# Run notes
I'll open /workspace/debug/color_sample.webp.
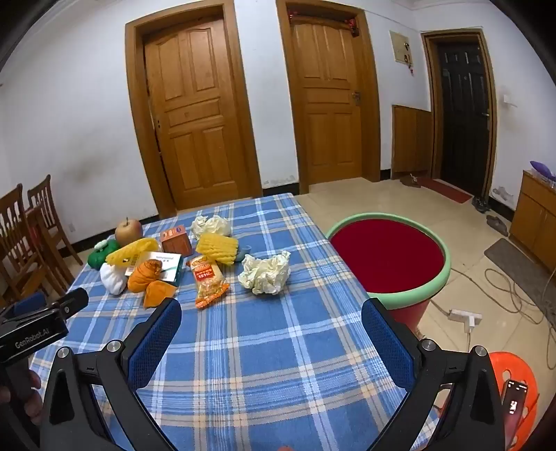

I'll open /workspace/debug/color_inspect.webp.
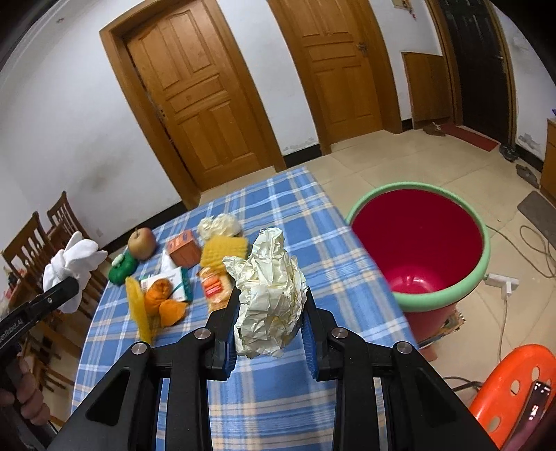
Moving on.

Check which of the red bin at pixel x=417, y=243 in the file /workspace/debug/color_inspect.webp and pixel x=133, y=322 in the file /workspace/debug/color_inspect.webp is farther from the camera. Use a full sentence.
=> Looking at the red bin at pixel x=417, y=243 in the file /workspace/debug/color_inspect.webp and pixel x=133, y=322 in the file /workspace/debug/color_inspect.webp, the one further back is the red bin at pixel x=417, y=243 in the file /workspace/debug/color_inspect.webp.
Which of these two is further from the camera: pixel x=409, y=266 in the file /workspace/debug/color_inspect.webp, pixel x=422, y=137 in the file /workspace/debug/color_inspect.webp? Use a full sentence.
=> Given pixel x=409, y=266 in the file /workspace/debug/color_inspect.webp and pixel x=422, y=137 in the file /workspace/debug/color_inspect.webp, the farther one from the lens is pixel x=422, y=137 in the file /workspace/debug/color_inspect.webp.
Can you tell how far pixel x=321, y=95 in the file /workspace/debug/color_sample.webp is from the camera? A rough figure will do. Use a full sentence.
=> Pixel x=321, y=95 in the file /workspace/debug/color_sample.webp lies at roughly 1.75 m from the camera.
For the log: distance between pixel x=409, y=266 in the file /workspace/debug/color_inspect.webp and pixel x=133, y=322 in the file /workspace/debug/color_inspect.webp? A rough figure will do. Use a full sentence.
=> Pixel x=133, y=322 in the file /workspace/debug/color_inspect.webp lies at a distance from pixel x=409, y=266 in the file /workspace/debug/color_inspect.webp of about 0.59 m.
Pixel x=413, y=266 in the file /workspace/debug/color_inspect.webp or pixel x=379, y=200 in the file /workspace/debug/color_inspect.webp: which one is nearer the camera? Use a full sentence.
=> Comparing pixel x=413, y=266 in the file /workspace/debug/color_inspect.webp and pixel x=379, y=200 in the file /workspace/debug/color_inspect.webp, the smaller distance from the camera belongs to pixel x=379, y=200 in the file /workspace/debug/color_inspect.webp.
